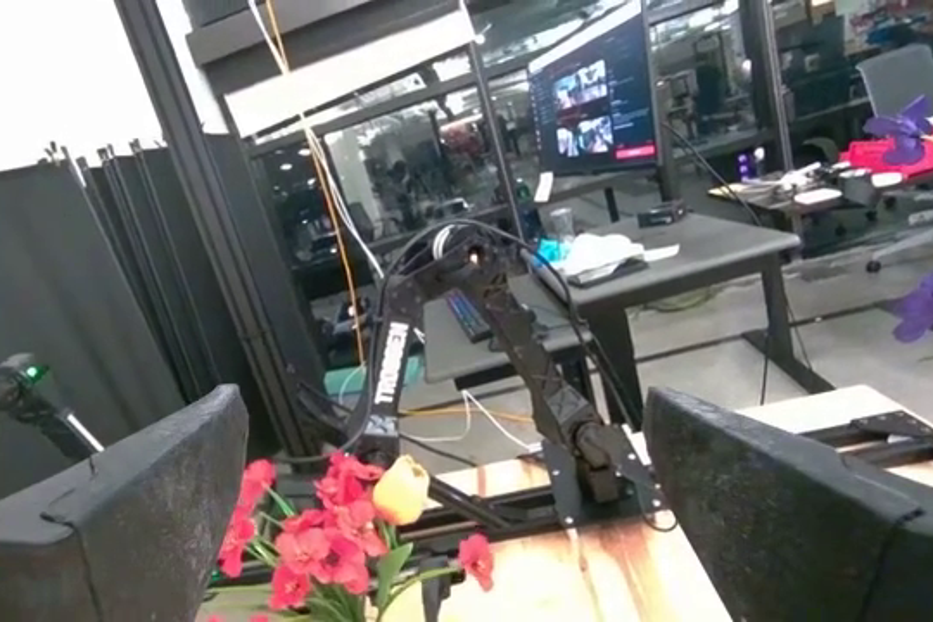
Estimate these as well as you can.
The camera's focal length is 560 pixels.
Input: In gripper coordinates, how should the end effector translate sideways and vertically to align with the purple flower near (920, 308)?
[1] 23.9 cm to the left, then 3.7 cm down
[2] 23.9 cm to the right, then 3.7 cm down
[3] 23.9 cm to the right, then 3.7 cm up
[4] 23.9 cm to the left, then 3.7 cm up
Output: [2]
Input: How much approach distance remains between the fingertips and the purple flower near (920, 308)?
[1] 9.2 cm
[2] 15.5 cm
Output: [2]
